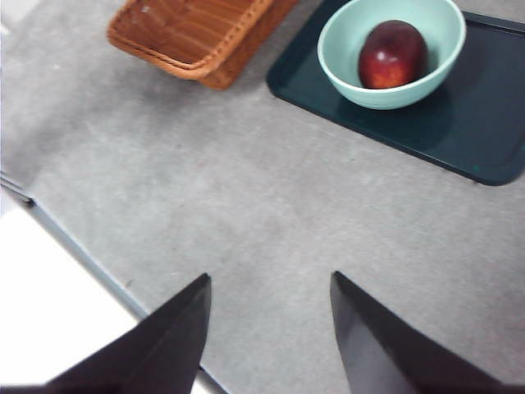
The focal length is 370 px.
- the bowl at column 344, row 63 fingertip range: 0.299 metres
